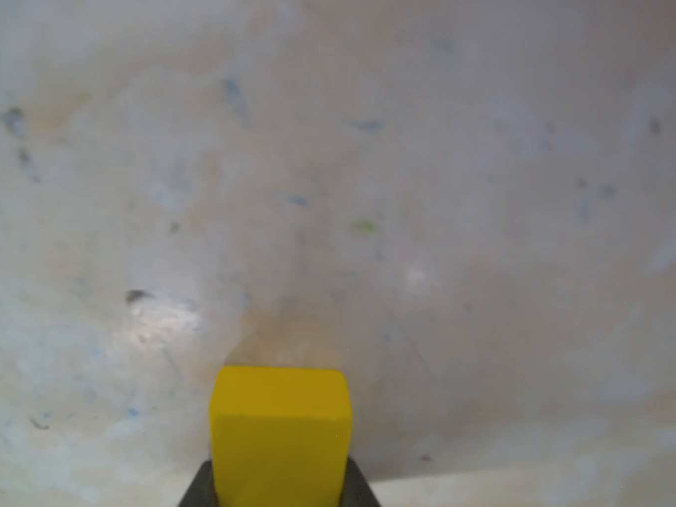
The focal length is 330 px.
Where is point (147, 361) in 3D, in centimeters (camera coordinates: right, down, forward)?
(-4.4, 2.4, 7.0)

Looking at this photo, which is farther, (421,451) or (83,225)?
(421,451)

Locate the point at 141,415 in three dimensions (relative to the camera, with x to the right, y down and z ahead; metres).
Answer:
(-0.050, 0.039, 0.075)

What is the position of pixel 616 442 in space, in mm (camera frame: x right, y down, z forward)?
(66, 43, 91)

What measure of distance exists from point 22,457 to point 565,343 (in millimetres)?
141

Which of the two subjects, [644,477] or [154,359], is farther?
[644,477]

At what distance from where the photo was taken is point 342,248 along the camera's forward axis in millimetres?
65

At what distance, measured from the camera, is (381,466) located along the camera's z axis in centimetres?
8.7

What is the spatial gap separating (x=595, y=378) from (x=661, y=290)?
0.069 ft

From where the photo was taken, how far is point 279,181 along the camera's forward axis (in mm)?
60

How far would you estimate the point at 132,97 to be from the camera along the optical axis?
0.052 m

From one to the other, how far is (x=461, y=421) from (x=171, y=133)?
8.6 cm

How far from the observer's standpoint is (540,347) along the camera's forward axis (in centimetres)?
7.8

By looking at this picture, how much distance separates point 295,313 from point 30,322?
60 millimetres

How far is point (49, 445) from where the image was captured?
0.076m

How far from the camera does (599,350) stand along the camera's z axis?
0.080 m

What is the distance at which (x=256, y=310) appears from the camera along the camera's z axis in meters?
0.068

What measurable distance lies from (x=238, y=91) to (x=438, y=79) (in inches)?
1.24

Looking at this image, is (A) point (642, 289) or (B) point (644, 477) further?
(B) point (644, 477)

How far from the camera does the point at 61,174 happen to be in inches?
2.14

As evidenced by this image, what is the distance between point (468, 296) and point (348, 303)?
0.078 feet
